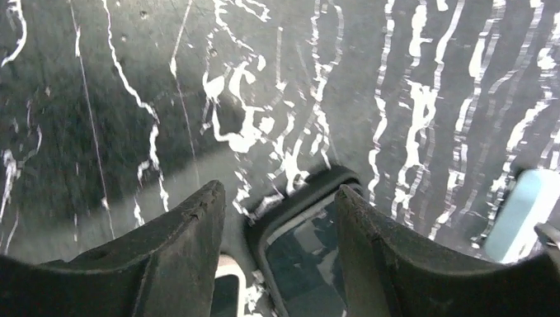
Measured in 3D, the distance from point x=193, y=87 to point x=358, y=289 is 3.9 in.
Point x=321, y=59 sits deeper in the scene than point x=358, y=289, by 3.1 in.
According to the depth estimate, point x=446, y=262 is 2.7 in from the camera.
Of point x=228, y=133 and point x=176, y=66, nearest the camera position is point x=176, y=66.
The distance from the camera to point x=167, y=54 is 5.4 in.
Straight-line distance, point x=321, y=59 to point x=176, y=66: 2.8 in.
